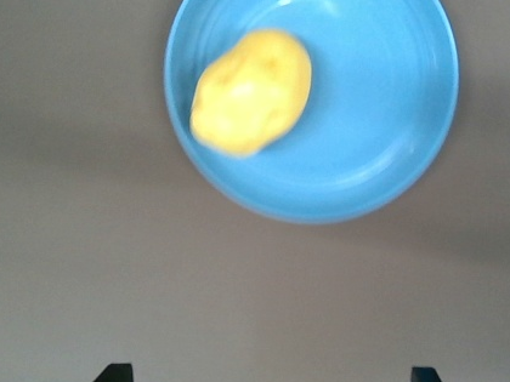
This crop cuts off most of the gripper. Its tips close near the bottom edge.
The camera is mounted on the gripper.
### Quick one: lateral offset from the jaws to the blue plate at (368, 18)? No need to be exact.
right 5 cm

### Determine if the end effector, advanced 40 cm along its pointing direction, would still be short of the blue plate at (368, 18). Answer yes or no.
no

